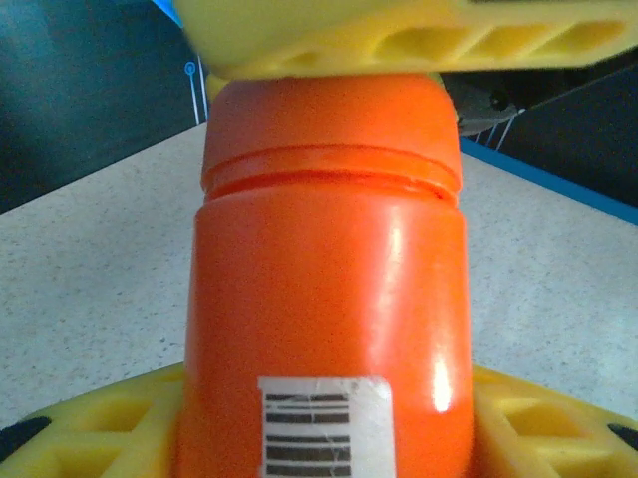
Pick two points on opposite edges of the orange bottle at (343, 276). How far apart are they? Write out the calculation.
Real size ≈ 4.4 cm
Opposite edges: (191, 276), (467, 276)
Size in the image = 467 − 191 = 276 px
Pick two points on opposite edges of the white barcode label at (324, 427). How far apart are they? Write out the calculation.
Real size ≈ 1.7 cm
Opposite edges: (263, 427), (393, 427)
Size in the image = 393 − 263 = 130 px
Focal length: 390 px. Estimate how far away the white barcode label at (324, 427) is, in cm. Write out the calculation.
Depth = focal length × real size ÷ size in the image = 390 × 1.7 ÷ 130 = 5.1 cm
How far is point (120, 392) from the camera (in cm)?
6.9
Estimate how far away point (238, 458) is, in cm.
5.2
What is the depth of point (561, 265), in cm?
45.0
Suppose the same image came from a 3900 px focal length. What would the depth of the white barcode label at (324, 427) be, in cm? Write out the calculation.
Depth = focal length × real size ÷ size in the image = 3900 × 1.7 ÷ 130 = 51.0 cm
